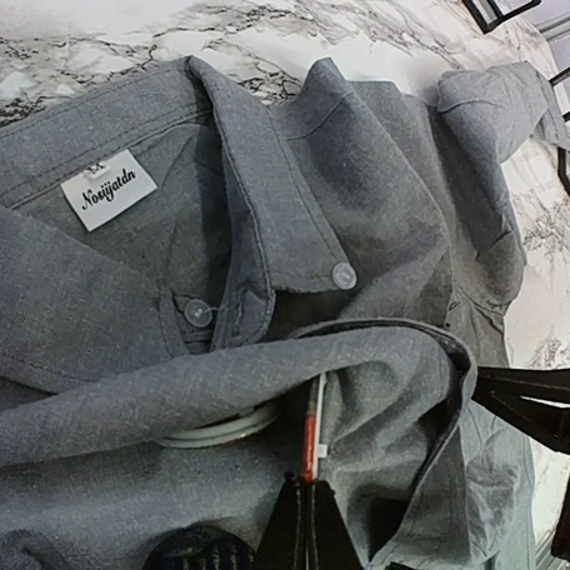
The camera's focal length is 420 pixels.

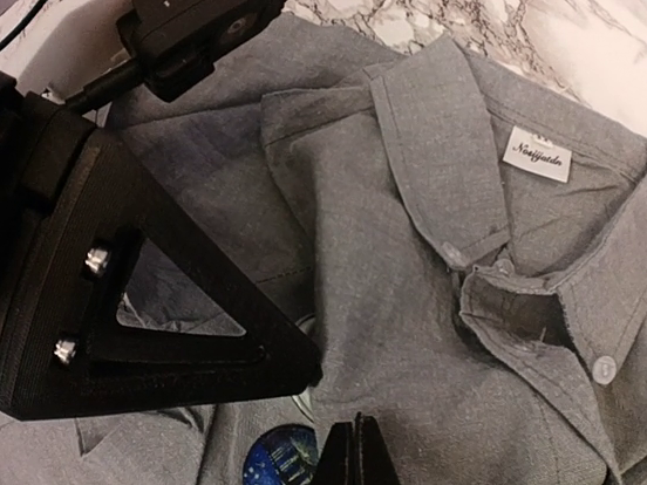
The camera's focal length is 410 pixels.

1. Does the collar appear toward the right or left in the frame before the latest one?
Left
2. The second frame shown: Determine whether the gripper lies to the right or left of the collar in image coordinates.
Left
